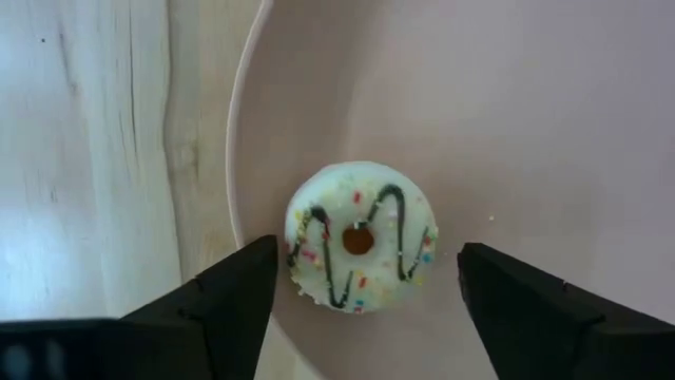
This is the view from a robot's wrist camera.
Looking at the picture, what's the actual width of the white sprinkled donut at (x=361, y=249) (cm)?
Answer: Around 4.1 centimetres, I'd say.
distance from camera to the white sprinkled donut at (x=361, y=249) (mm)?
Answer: That's 92 millimetres.
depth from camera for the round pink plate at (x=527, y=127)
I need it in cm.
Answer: Depth: 10.2 centimetres.
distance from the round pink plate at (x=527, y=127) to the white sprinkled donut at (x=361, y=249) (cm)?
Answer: About 6.3 centimetres, straight-line.
